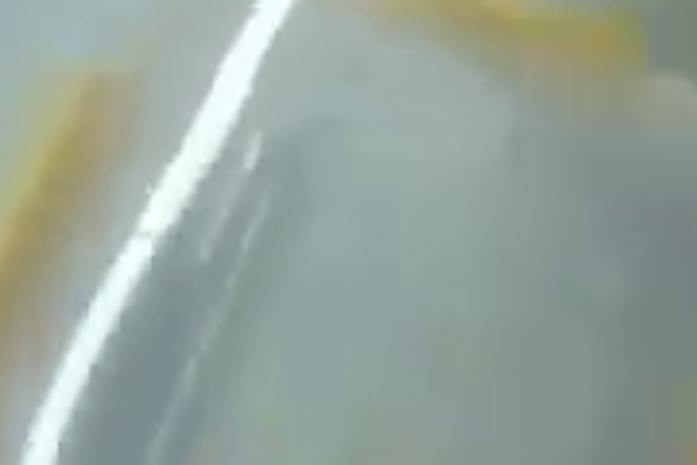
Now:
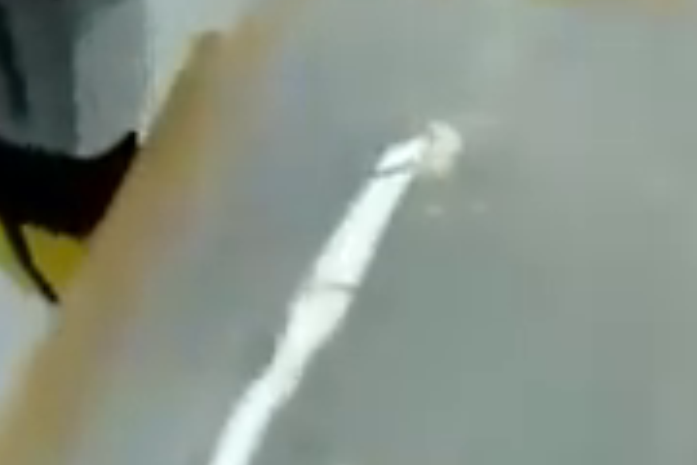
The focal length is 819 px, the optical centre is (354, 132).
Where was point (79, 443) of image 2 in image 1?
out of view
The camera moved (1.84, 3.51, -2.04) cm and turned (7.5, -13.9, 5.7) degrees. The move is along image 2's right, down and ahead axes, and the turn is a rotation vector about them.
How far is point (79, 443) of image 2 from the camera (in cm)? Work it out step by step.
Same point in image 1: out of view, so can't triangulate
Depth ≈ 22.5 cm
